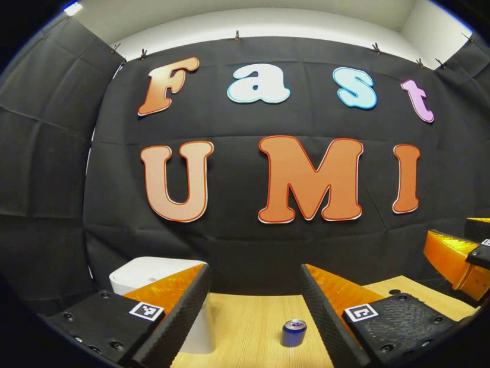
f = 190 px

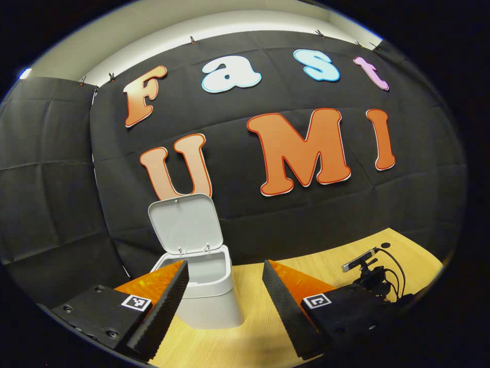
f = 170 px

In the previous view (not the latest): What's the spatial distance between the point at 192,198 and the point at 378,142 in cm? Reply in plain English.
distance from the point at 192,198 to the point at 378,142 is roughly 74.9cm
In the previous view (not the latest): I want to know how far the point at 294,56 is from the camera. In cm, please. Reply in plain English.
The range from the camera to the point at 294,56 is 65.4cm.
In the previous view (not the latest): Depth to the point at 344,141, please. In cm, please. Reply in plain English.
The distance between the lens and the point at 344,141 is 59.5cm.
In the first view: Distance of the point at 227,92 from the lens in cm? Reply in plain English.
The scene depth at the point at 227,92 is 67.4cm.
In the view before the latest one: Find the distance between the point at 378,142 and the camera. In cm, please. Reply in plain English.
The point at 378,142 sits 59.2cm from the camera.
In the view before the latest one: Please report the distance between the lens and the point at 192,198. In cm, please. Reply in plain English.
Along the camera's viewing axis, the point at 192,198 is 66.2cm out.
